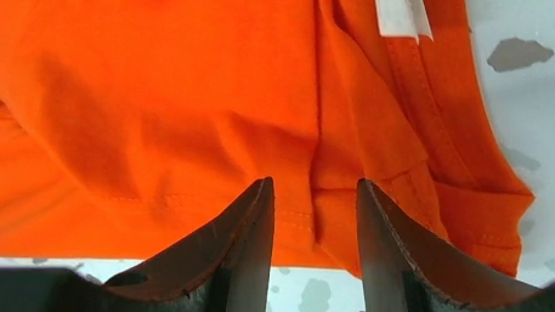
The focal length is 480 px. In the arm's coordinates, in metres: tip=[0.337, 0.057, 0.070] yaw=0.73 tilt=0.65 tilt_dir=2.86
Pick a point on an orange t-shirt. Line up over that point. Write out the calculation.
Orange t-shirt: pixel (140, 54)
Going straight down, the gripper lands at: (353, 148)
Error right in the image ≈ -0.104 m
Error up in the image ≈ 0.030 m
Image right, in the arm's axes = (cos(yaw), sin(yaw)) = (cos(0.73), sin(0.73)) = (0.745, 0.667)
Image up, in the arm's axes = (-sin(yaw), cos(yaw)) = (-0.667, 0.745)
Move = error right × image right + error up × image up = -0.104 × (0.745, 0.667) + 0.030 × (-0.667, 0.745) = (-0.097, -0.047) m
New position = tip + move = (0.337, 0.057) + (-0.097, -0.047) = (0.240, 0.010) m
Distance to move = √((-0.097)² + (-0.047)²) = 0.108 m
Lined up before moving (within 0.02 m)? 0.108 ≥ 0.02, so no
